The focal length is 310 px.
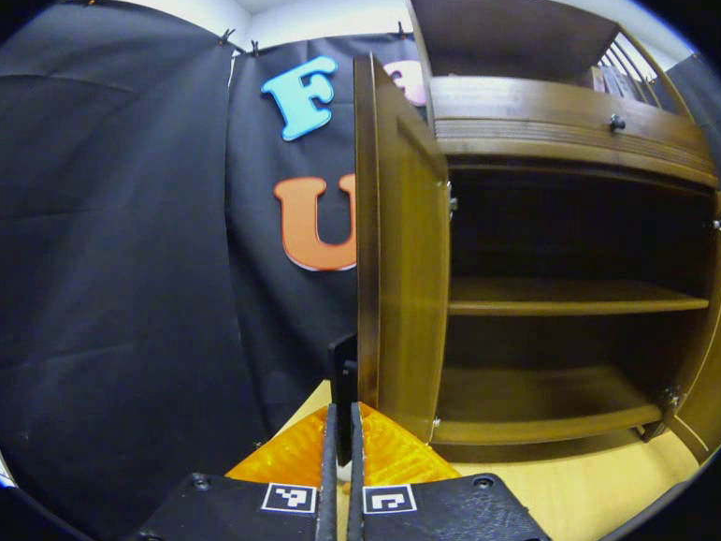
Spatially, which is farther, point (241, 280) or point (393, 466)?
point (241, 280)

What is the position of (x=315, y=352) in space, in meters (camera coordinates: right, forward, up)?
(-0.133, 0.854, -0.277)

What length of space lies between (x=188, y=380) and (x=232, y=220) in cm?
48.9

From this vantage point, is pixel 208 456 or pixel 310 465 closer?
pixel 310 465

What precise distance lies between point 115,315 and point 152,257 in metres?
0.163

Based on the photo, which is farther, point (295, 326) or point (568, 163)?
point (295, 326)

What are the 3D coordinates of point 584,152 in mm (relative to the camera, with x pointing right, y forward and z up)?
(258, 246, 155)

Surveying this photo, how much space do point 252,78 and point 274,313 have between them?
2.795ft

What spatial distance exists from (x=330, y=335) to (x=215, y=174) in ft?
1.949

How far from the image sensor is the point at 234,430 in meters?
0.692

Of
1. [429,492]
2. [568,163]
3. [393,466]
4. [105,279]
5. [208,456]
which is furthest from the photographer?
[208,456]

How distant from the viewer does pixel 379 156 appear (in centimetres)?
13.8

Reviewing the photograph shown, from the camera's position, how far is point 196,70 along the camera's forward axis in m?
0.558

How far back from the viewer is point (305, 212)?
773 millimetres

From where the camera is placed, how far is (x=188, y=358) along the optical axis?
59.2cm

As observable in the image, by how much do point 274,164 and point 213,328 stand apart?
526 millimetres

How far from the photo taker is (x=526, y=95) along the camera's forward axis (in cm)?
29.0

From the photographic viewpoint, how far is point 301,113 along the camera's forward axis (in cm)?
74.2

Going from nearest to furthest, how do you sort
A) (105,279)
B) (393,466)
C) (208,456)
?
(393,466) < (105,279) < (208,456)

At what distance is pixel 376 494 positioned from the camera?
6.1 cm

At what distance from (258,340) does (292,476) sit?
0.836 metres

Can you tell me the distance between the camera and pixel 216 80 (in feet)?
2.057

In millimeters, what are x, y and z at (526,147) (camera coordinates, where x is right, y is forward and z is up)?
(185, 269, 155)
